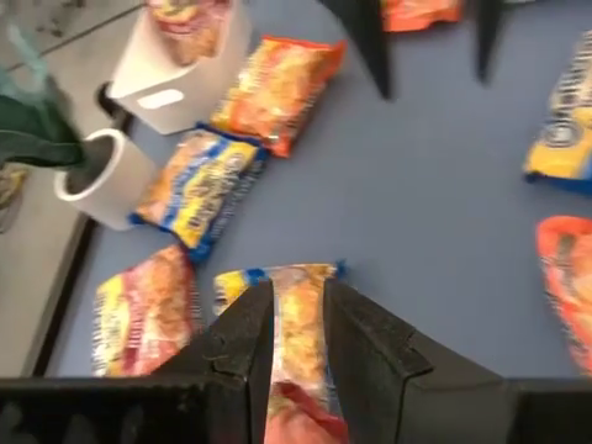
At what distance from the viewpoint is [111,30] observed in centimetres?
301.2

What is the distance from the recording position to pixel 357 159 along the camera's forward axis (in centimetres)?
36.7

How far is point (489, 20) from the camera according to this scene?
18.7 cm

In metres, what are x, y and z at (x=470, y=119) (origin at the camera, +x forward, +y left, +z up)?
(0.340, -0.142, 0.084)

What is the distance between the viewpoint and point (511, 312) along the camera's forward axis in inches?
10.22

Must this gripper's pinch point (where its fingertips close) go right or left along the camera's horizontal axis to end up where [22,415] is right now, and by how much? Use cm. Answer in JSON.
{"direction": "left", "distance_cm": 2.5}

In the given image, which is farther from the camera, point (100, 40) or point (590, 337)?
point (100, 40)

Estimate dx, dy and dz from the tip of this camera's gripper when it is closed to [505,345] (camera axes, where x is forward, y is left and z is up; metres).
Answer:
(0.143, -0.126, -0.056)

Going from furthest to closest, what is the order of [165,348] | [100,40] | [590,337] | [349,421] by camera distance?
[100,40]
[165,348]
[590,337]
[349,421]

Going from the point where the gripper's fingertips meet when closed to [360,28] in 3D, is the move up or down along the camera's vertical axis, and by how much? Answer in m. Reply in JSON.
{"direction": "up", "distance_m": 0.121}

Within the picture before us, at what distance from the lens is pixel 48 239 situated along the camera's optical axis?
1.986 metres

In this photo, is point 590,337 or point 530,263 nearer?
point 590,337

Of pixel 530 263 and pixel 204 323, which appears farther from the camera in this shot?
pixel 204 323

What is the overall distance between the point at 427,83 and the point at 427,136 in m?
0.062

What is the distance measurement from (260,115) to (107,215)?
0.203m

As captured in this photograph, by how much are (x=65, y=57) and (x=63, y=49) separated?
0.158 meters

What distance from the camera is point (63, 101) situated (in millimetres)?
360

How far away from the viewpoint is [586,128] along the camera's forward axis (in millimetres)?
272

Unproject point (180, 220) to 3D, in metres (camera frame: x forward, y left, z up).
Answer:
(0.383, 0.113, 0.002)

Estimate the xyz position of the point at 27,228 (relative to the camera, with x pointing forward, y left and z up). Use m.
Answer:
(2.129, 1.522, -0.038)

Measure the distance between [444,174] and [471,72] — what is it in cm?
10.7

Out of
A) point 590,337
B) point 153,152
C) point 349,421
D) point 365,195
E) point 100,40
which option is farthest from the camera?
point 100,40

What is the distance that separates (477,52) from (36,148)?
0.356 meters

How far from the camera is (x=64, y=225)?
1995 millimetres

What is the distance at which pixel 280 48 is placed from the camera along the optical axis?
16.75 inches

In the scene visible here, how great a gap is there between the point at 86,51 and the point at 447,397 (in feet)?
12.148

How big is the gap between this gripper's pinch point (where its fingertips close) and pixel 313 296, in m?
0.180
